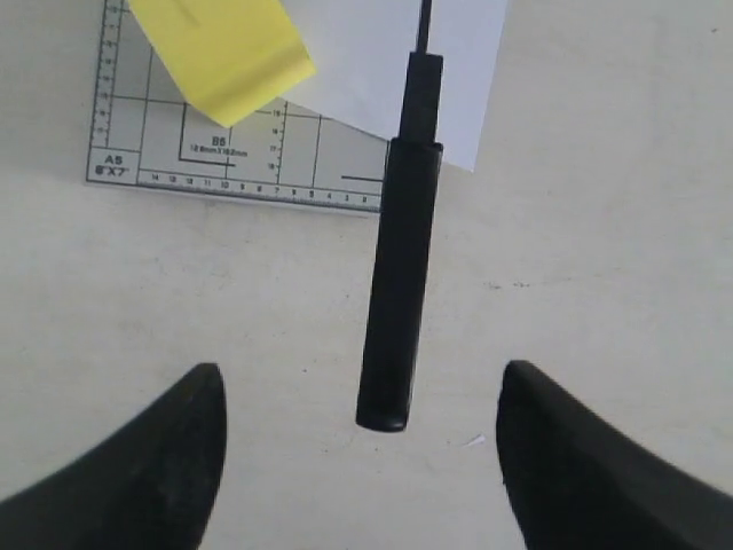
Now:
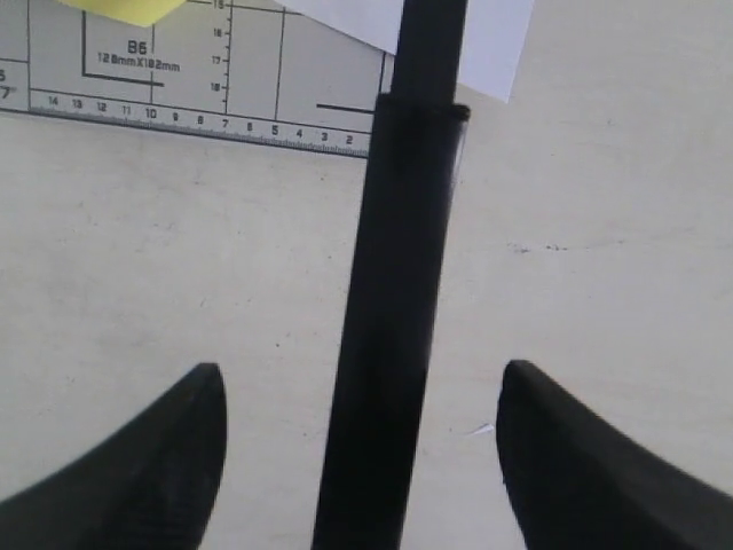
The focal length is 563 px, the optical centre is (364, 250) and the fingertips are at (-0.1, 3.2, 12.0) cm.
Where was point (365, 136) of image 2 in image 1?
[376, 197]
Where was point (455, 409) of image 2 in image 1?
[452, 423]
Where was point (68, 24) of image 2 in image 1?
[171, 127]
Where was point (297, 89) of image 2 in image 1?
[328, 167]
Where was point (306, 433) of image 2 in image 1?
[327, 450]
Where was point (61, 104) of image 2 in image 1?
[160, 179]
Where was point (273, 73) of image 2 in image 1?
[311, 157]
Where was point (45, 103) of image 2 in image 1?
[149, 179]
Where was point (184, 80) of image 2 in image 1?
[250, 162]
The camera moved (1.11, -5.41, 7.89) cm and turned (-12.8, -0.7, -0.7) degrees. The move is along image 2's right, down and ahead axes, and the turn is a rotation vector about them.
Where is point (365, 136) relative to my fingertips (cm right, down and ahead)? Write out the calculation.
Match in image 1: (376, 197)
Lens distortion: small
Corrected for the turn = (376, 197) rotated by (12.8, 0.7, 0.7) degrees = (385, 65)
Shift in y = 65 − 136 = -71 px
Pixels from centre = 65 − 250 = -185 px
Depth = (focal length × move down − pixels from centre × move ahead) / shift = (563 × (-5.41) − (-185) × 7.89) / (-71) = (-3045.83 − (-1459.65)) / (-71) = -1586.18 / (-71) = 22.3 cm
Right of the camera = (x − centre x) × depth / focal length = (365 − 364) × 22.3 / 563 = 0.0 cm
Down from the camera = (y − centre y) × depth / focal length = (136 − 250) × 22.3 / 563 = -4.5 cm
Offset = (right, down, depth) − fingertips = (0.0, -4.5, 22.3) − (-0.1, 3.2, 12.0) = (0.1, -7.7, 10.3) cm
Between the fingers? no
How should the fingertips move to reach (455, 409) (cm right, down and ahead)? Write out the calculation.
Match in image 1: (452, 423)
Lens distortion: small
Corrected for the turn = (452, 423) rotated by (12.8, 0.7, 0.7) degrees = (454, 293)
Shift in y = 293 − 409 = -116 px
Pixels from centre = 293 − 250 = 43 px
Depth = (focal length × move down − pixels from centre × move ahead) / shift = (563 × (-5.41) − 43 × 7.89) / (-116) = (-3045.83 − 339.27) / (-116) = -3385.1 / (-116) = 29.2 cm
Right of the camera = (x − centre x) × depth / focal length = (455 − 364) × 29.2 / 563 = 4.7 cm
Down from the camera = (y − centre y) × depth / focal length = (409 − 250) × 29.2 / 563 = 8.2 cm
Offset = (right, down, depth) − fingertips = (4.7, 8.2, 29.2) − (-0.1, 3.2, 12.0) = (4.8, 5.0, 17.2) cm
Between the fingers? no
